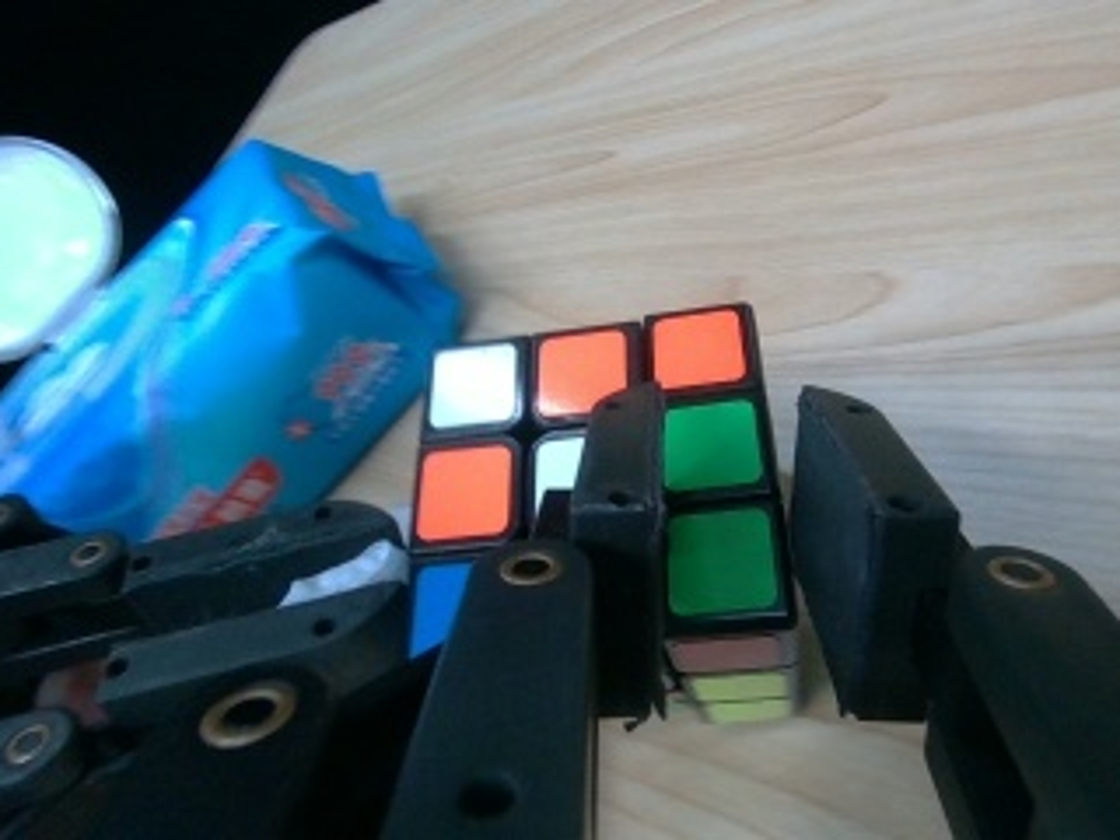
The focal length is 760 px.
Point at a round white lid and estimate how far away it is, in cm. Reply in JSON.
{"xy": [8, 225], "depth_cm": 28.1}
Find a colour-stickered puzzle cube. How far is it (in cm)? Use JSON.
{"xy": [572, 372], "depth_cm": 11.7}
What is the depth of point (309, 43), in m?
0.581
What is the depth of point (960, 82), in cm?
19.5
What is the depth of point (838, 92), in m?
0.219
